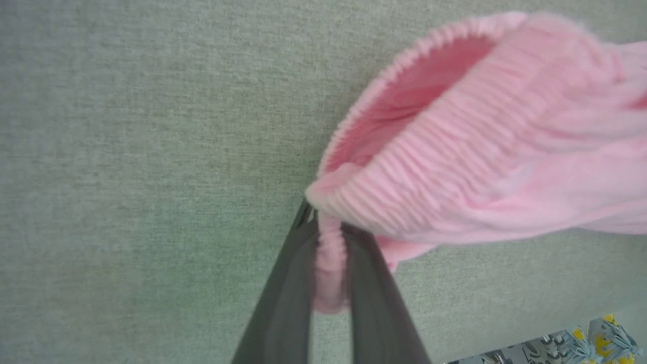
How far does pixel (185, 156) lie from the point of view of this shot in cm? Tell me briefly.
=> 10 centimeters or so.
Pixel (535, 313) and pixel (143, 137): which is further from the camera? Tell me briefly.
=> Farther: pixel (535, 313)
How far apart, point to point, are pixel (85, 99) and pixel (163, 158) in cm? Tell me briefly.
=> About 4 centimeters, straight-line.
From where this photo was taken, how far away is pixel (85, 99) in cm? Tell me briefly.
=> I'd estimate 9 centimeters.
How far back from the lens is pixel (163, 158) in cm? Tell me briefly.
=> 10 centimeters or so.
Camera-to-pixel (139, 256) range in cm? Tell me briefly.
=> Approximately 10 centimeters.
Estimate the camera's range to pixel (276, 19). Give it in cm. Tell me briefly.
=> 10 centimeters, roughly.
